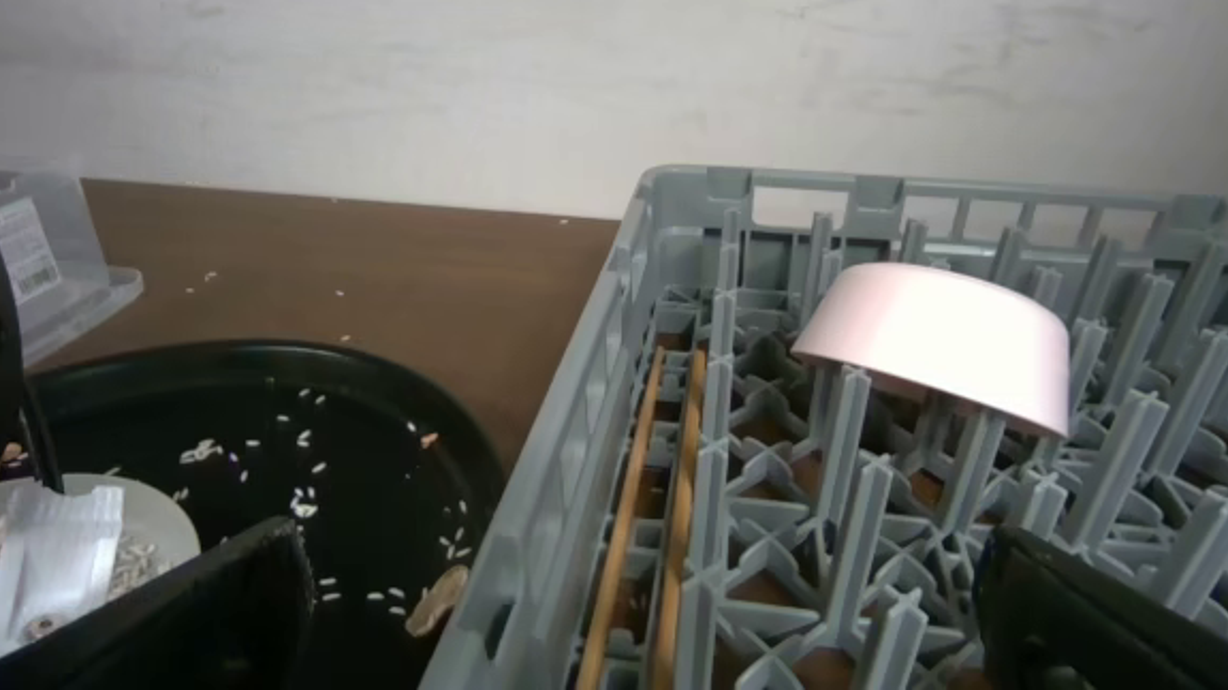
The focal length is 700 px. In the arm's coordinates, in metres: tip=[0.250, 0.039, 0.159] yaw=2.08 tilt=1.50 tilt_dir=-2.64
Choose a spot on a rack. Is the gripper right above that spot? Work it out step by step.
Rack: at (575, 479)
Spot straight below the gripper: below the image
Error right in the image ≈ -0.021 m
Error up in the image ≈ 0.124 m
Image right, in the arm's axes = (cos(yaw), sin(yaw)) = (cos(2.08), sin(2.08)) = (-0.487, 0.873)
Image up, in the arm's axes = (-sin(yaw), cos(yaw)) = (-0.873, -0.487)
Move = error right * image right + error up * image up = -0.021 * (-0.487, 0.873) + 0.124 * (-0.873, -0.487) = (-0.098, -0.079) m
New position = tip + move = (0.250, 0.039) + (-0.098, -0.079) = (0.152, -0.040) m
Length of the move = sqrt((-0.098)^2 + (-0.079)^2) = 0.126 m
Lined up (within 0.02 m)? 0.126 >= 0.02, so no
